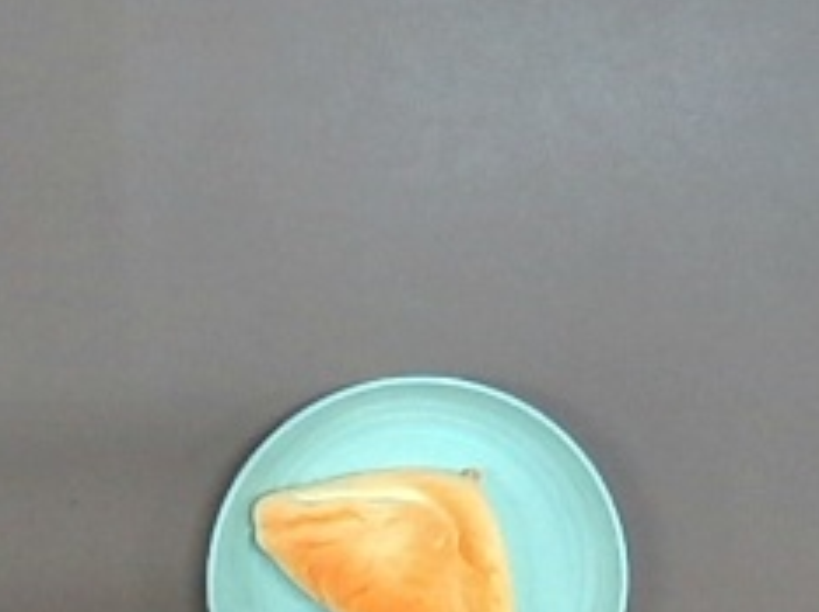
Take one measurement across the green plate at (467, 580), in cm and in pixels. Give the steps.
Physical size ~ 20.2 cm
Edges: (208, 580), (628, 580)
Apparent size = 628 - 208 = 420 px
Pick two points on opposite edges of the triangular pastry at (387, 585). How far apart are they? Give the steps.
Physical size ~ 9.5 cm
Edges: (311, 594), (510, 572)
Apparent size = sqrt((510 - 311)**2 + (594 - 572)**2) = 200 px
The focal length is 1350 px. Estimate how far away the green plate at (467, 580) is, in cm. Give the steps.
Depth = focal length * physical size / apparent size = 1350 * 20.2 / 420 = 64.9 cm
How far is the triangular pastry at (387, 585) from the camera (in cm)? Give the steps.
Depth = focal length * physical size / apparent size = 1350 * 9.5 / 200 = 64.1 cm
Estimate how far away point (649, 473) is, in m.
0.660
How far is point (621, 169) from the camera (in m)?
0.639
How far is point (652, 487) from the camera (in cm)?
66.1
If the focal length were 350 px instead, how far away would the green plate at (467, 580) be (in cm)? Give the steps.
Depth = focal length * physical size / apparent size = 350 * 20.2 / 420 = 16.8 cm
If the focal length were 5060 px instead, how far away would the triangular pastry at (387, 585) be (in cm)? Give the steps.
Depth = focal length * physical size / apparent size = 5060 * 9.5 / 200 = 240.3 cm
